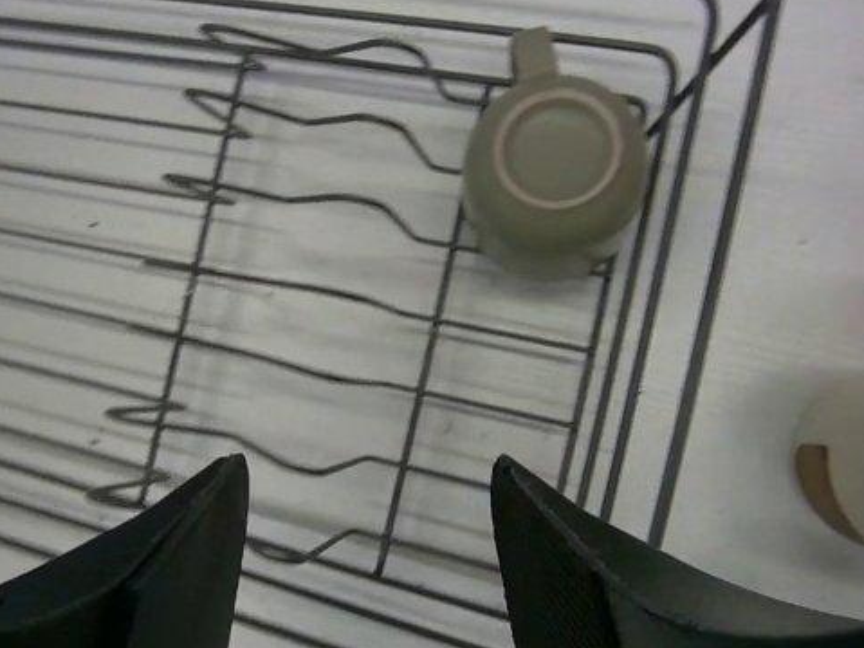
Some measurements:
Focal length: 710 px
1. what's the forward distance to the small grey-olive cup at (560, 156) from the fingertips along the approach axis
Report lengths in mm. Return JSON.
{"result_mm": 111}
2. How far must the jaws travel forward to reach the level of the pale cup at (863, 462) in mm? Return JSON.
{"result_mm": 29}
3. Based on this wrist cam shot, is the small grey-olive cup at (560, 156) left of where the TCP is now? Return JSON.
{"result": false}
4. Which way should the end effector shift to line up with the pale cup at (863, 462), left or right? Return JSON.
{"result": "right"}
